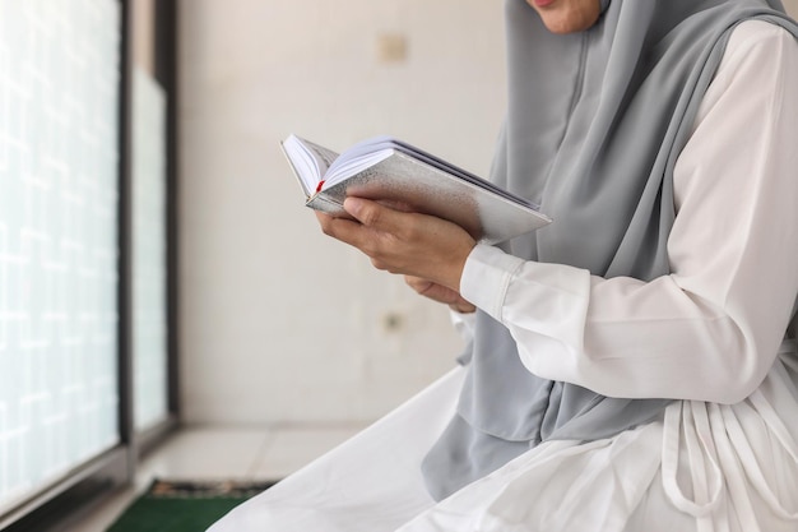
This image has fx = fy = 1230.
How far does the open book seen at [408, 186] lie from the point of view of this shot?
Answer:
1.108 m
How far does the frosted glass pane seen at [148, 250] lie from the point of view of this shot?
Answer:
2.946 m
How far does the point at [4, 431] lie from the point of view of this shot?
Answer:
1.771 m
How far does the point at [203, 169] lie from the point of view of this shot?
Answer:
3.153 m
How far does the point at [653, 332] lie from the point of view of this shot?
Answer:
1.086 m
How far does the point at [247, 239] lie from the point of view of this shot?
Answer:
3.151 m
